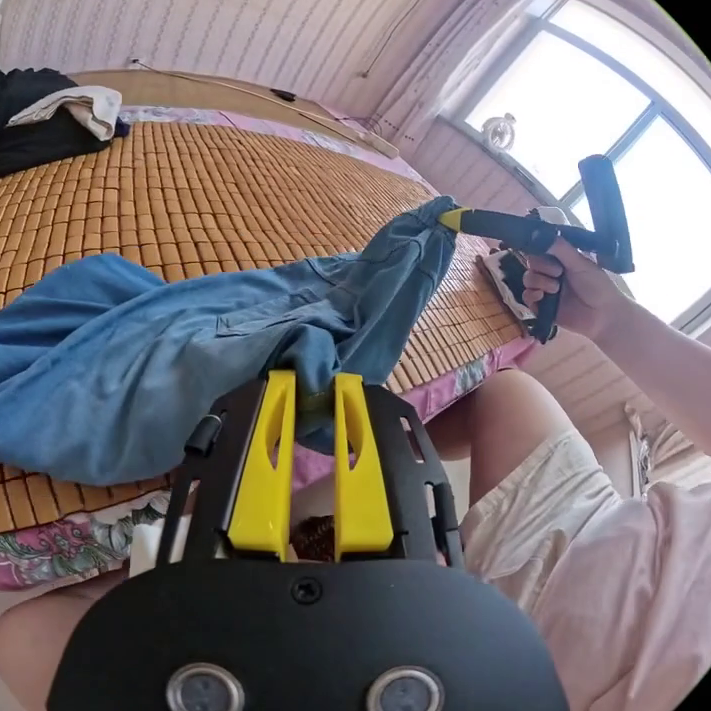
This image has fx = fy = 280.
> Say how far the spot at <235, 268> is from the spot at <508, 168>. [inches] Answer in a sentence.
The spot at <235, 268> and the spot at <508, 168> are 70.7 in apart.
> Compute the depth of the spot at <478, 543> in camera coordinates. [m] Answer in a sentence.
Relative to the camera, the spot at <478, 543> sits at a depth of 0.293 m.
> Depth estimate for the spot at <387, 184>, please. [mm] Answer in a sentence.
The z-distance from the camera to the spot at <387, 184> is 911 mm.
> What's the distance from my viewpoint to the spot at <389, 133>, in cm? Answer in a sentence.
From the viewpoint of this photo, the spot at <389, 133> is 159.1 cm away.
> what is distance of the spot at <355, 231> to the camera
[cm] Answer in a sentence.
The spot at <355, 231> appears at a camera distance of 56.8 cm.
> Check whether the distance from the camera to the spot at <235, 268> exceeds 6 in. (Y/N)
Y.
